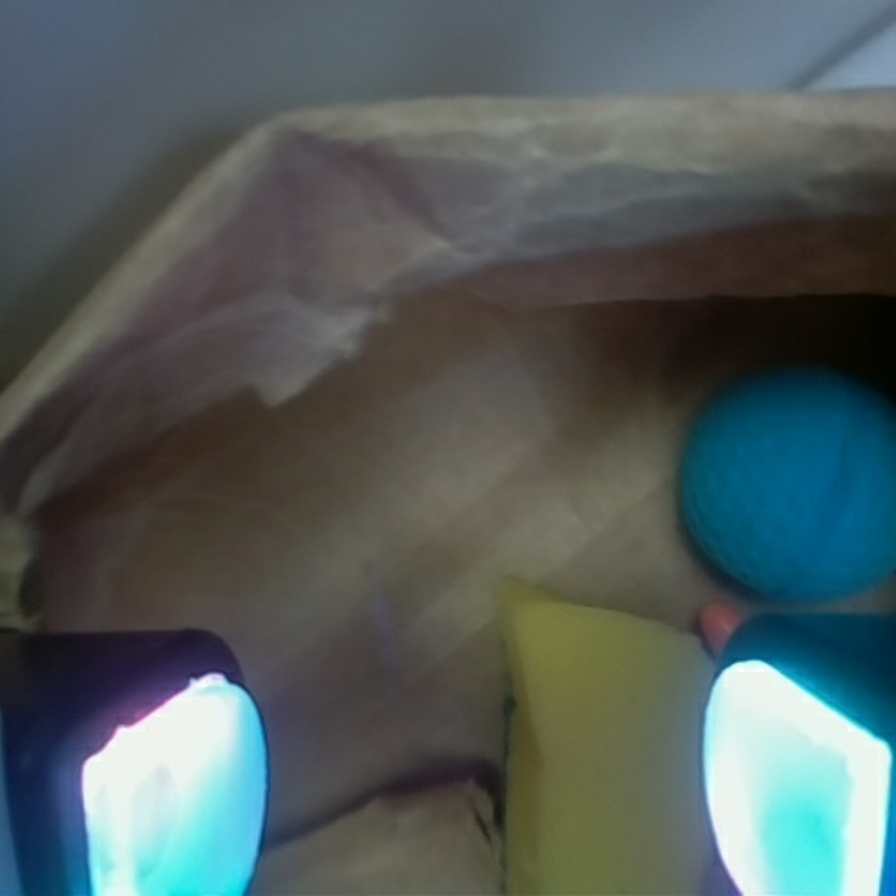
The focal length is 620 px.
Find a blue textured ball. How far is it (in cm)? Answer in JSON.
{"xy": [807, 471], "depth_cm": 8.9}
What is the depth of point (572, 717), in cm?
9.5
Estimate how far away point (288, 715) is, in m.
0.116
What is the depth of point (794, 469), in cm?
9.0
